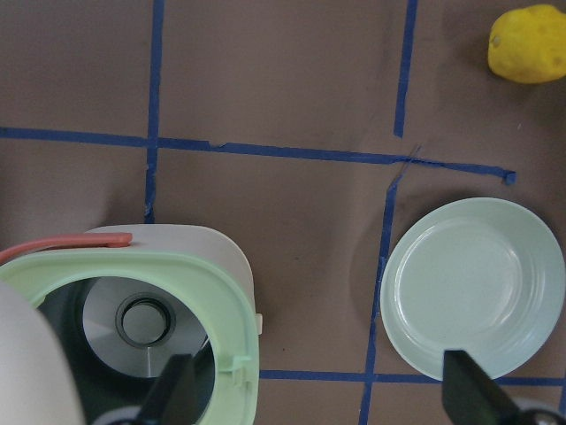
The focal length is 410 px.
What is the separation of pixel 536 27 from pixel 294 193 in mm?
261

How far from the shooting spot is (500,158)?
16.73 inches

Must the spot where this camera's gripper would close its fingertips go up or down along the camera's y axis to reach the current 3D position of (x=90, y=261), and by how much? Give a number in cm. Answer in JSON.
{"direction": "up", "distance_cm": 2.8}

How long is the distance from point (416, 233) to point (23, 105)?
0.40 metres

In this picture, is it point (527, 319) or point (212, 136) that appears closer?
point (212, 136)

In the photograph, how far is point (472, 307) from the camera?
0.43 meters

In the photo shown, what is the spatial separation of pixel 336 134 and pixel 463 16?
0.557 feet

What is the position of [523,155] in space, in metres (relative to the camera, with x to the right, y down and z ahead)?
(0.246, -0.057, 0.426)

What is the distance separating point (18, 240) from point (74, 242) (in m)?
0.19

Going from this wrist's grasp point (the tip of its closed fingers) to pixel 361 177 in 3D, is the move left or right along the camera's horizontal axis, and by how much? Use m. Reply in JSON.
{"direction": "right", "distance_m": 0.064}

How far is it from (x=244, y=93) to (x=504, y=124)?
0.27 metres

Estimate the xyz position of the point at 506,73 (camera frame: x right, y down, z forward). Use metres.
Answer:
(0.208, -0.130, 0.389)

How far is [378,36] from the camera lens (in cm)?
39.9

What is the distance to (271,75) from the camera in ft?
1.30

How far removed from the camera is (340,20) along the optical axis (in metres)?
0.39

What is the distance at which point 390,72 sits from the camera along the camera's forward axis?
0.40 metres

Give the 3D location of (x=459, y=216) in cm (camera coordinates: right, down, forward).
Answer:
(17.4, 0.7, 41.6)

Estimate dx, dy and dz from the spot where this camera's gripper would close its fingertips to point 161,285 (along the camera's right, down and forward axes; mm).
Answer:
(-89, -13, 93)

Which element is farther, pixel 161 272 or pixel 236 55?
pixel 236 55

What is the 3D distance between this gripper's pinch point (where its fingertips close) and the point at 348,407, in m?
0.34

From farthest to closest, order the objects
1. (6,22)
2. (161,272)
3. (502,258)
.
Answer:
1. (502,258)
2. (6,22)
3. (161,272)

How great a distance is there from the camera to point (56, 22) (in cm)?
37.6

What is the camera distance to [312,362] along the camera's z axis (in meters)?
0.44

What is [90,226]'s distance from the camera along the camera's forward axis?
1.327 ft

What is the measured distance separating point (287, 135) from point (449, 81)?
0.17 metres

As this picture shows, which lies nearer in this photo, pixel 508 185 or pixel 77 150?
pixel 77 150

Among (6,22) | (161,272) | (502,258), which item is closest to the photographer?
(161,272)
